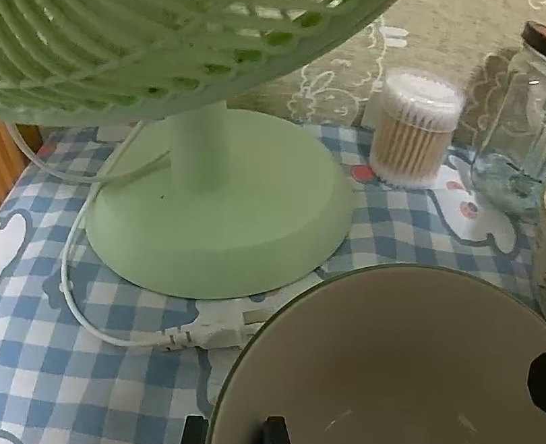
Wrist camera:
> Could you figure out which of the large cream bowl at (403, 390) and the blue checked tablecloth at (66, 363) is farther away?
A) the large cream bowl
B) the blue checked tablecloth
B
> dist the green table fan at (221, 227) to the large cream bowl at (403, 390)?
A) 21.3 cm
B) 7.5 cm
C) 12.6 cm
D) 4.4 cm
C
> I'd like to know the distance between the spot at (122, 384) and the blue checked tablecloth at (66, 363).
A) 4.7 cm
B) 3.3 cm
B
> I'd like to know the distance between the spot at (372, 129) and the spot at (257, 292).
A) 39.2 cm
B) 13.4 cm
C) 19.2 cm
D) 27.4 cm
C
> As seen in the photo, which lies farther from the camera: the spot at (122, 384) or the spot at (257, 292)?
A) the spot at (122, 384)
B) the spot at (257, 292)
B
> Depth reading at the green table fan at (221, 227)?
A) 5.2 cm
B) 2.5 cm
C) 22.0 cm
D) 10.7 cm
C
